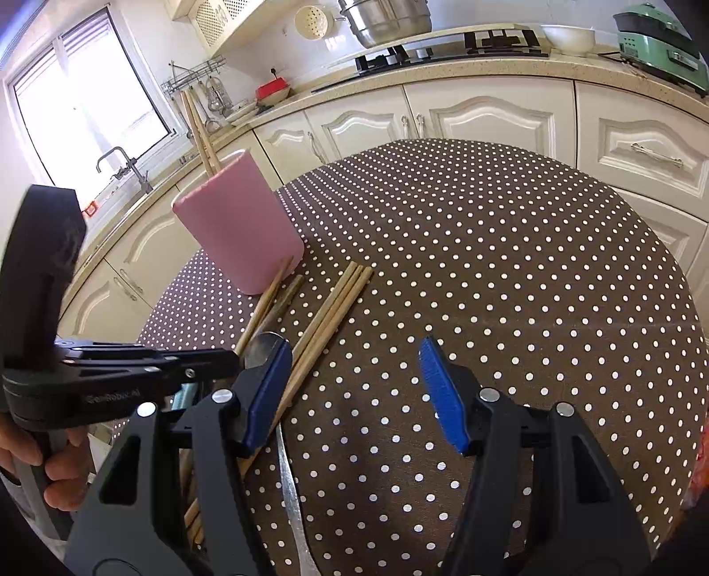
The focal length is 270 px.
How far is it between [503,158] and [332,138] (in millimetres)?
760

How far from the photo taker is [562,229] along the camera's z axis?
0.20 m

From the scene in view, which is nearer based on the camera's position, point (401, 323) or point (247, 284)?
point (401, 323)

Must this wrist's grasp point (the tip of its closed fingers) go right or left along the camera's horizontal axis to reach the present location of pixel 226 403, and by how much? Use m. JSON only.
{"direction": "left", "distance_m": 0.041}

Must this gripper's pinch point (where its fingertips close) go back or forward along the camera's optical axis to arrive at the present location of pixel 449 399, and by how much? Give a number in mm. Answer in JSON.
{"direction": "back", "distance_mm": 50}

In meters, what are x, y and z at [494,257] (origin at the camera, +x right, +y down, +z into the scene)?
(0.115, -0.013, 0.206)

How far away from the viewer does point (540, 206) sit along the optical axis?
8.71 inches

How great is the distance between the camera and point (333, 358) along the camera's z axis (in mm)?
197

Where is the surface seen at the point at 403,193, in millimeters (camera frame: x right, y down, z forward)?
(55, -95, 310)

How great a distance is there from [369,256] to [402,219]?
0.188 feet

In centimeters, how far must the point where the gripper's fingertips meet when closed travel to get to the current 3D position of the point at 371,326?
7.6

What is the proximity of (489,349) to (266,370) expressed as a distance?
138 mm

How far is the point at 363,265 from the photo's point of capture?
25.1 centimetres

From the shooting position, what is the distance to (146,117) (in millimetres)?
1194

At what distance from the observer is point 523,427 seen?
0.06 metres

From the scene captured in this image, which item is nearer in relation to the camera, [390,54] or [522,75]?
[522,75]

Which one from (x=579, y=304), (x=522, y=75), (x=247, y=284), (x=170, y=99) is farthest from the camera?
(x=170, y=99)

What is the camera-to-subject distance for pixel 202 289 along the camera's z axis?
0.33 m

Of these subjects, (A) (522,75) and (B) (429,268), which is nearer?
(B) (429,268)

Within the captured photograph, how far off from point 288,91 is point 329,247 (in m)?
1.81

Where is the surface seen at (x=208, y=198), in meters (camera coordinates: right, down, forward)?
(-0.122, -0.063, 0.196)

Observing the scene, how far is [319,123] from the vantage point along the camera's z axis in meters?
0.88

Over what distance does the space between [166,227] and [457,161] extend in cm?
115.9

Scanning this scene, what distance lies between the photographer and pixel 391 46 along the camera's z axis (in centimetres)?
62.6

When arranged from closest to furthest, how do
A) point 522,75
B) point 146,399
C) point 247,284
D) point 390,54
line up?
1. point 146,399
2. point 247,284
3. point 522,75
4. point 390,54

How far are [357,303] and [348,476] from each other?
13.5cm

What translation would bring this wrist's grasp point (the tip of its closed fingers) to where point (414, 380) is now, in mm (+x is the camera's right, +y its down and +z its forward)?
(36, 33, 35)
